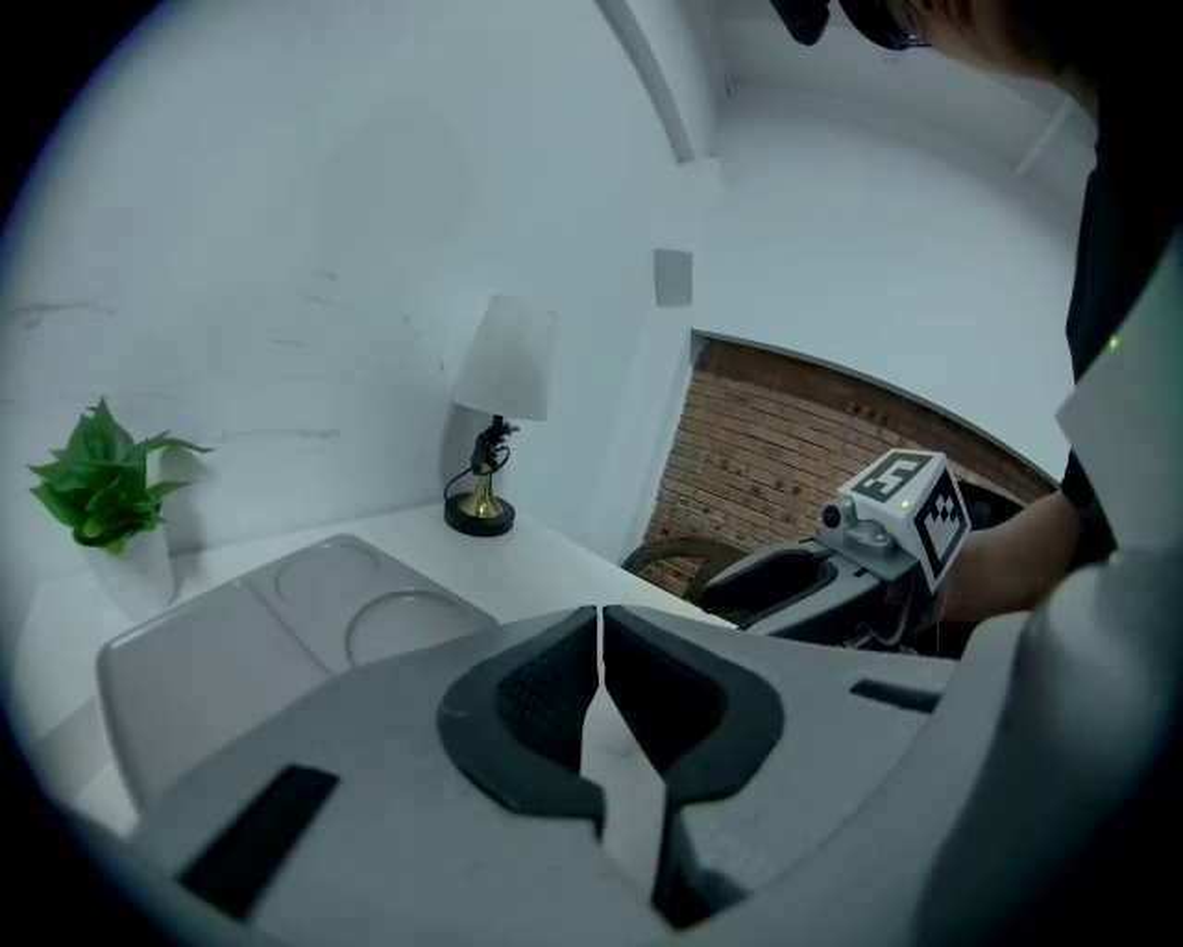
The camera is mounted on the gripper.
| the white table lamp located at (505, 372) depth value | 0.381 metres |
